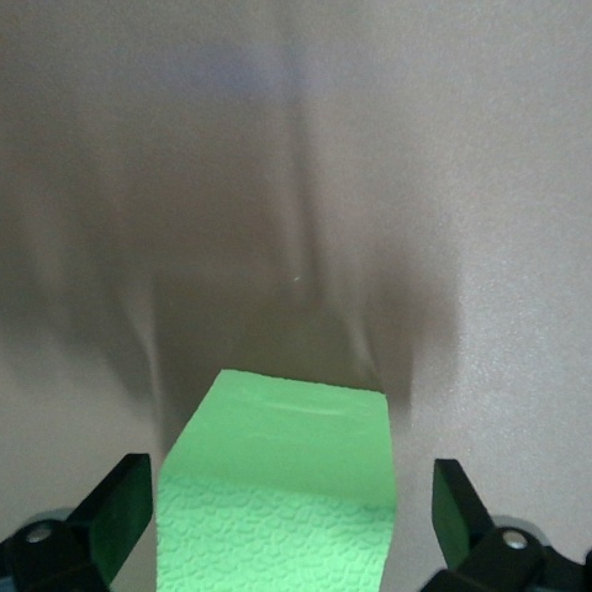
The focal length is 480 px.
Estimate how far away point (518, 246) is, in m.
0.15
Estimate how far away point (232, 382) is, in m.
0.16
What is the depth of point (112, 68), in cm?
14.4
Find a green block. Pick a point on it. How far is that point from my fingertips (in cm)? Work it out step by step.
Where the fingertips would meet: at (293, 482), depth ≈ 16.4 cm
Green block: at (276, 487), depth ≈ 11.4 cm
Forward = object depth - fingertip depth = 11.4 - 16.4 = -5.0 cm
Right of the fingertips ≈ -0.1 cm
Down from the fingertips ≈ -1.8 cm
Straight-line distance = √(forward² + right² + down²) = √((-5.0)² + (-0.1)² + (-1.8)²) = 5.3 cm
